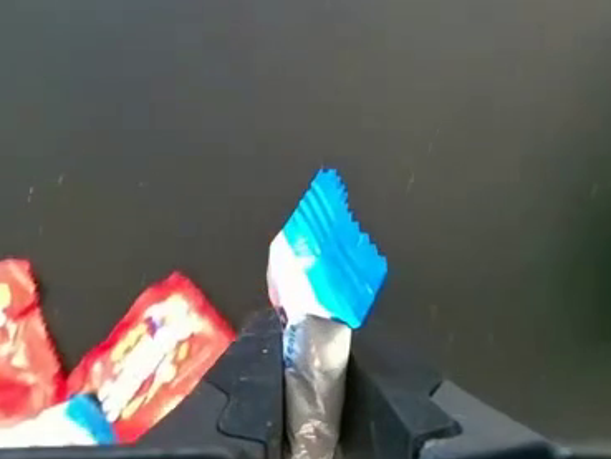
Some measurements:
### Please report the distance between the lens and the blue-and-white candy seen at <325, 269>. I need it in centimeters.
The blue-and-white candy seen at <325, 269> sits about 8.4 cm away.

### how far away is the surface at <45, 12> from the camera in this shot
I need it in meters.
I'd estimate 0.249 m.

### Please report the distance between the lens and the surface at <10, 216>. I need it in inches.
9.8 in.

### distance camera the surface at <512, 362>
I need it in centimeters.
The depth is 27.4 cm.

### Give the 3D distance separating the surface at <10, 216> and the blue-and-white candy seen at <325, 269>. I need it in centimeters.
Roughly 22.1 cm in a straight line.

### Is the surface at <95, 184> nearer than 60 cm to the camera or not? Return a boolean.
true

